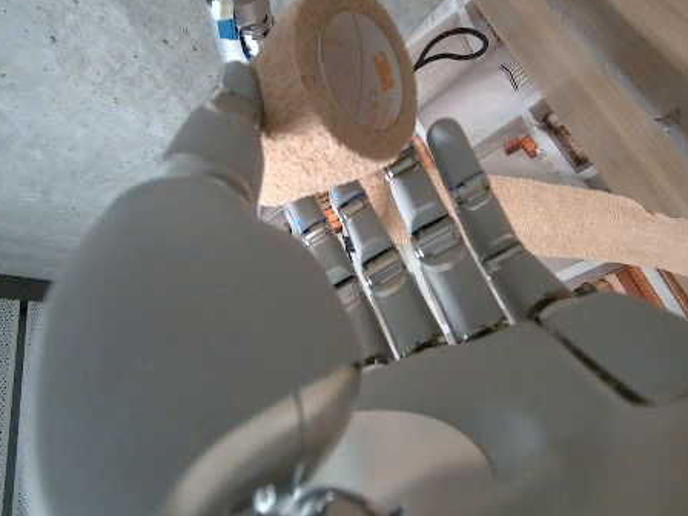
The range from the camera to the spot at pixel (593, 65) is four hundred twenty millimetres.
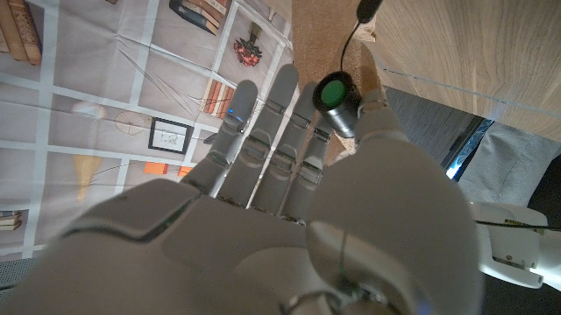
The range from the camera to the spot at pixel (230, 121) is one hundred twenty-four millimetres.
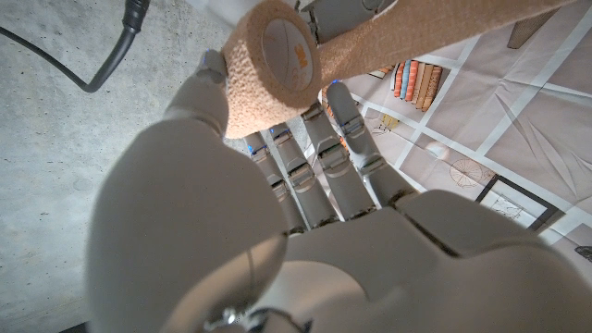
The range from the camera to the spot at pixel (360, 153) is one hundred fourteen millimetres.
